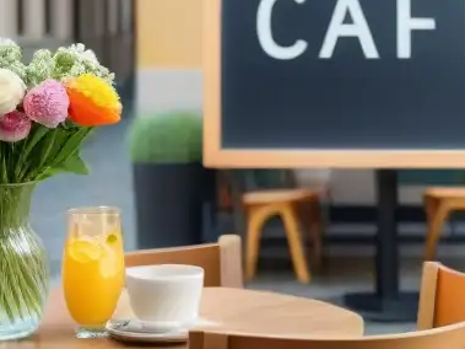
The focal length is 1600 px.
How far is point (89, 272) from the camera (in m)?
3.320
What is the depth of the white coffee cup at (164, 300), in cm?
328.7
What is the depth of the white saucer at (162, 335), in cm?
322.7
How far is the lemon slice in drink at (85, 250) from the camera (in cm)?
330.7
